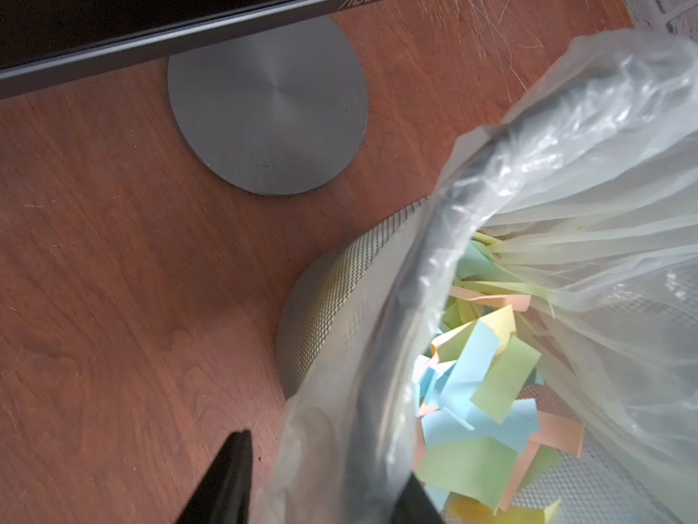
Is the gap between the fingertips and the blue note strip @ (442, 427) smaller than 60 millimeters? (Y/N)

N

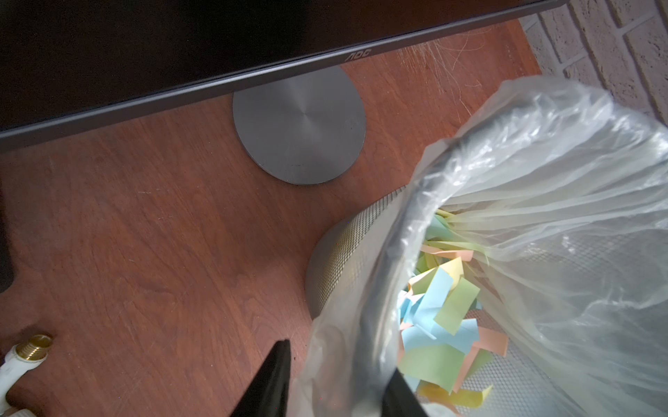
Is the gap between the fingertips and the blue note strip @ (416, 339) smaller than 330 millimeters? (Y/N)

Y

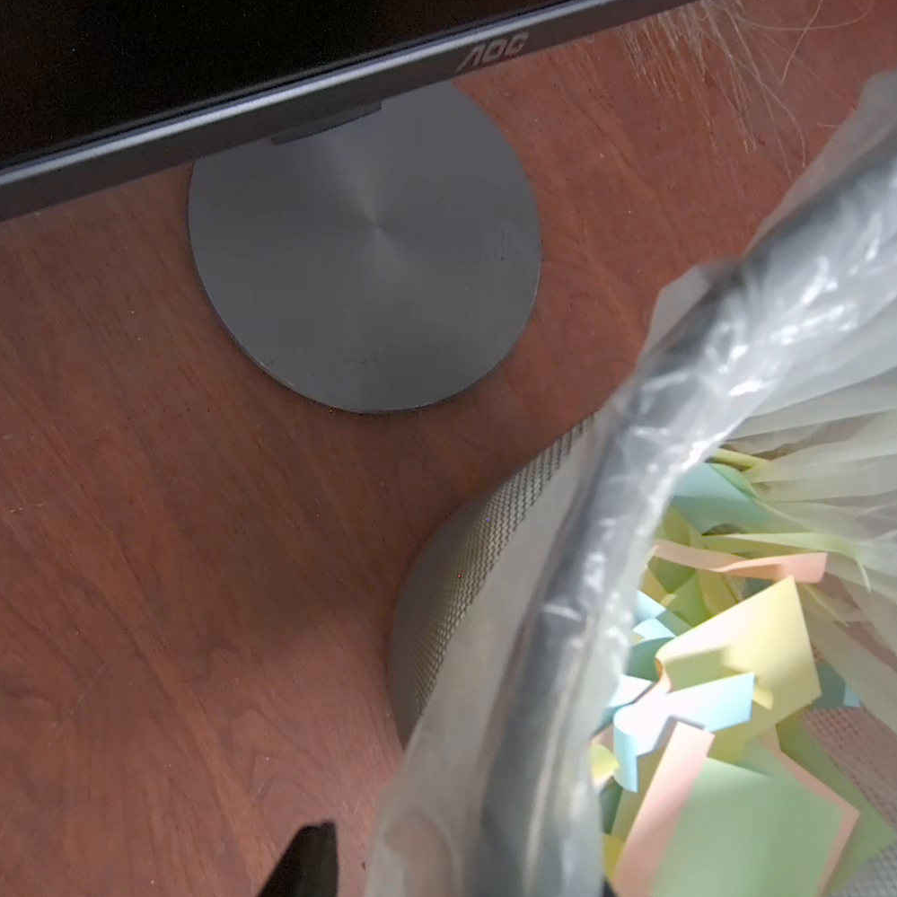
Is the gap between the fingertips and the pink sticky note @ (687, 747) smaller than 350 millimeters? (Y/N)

Y

